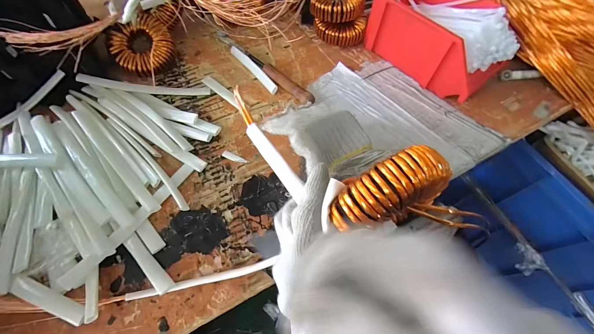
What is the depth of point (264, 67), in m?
0.513
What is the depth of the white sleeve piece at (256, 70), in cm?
52.1
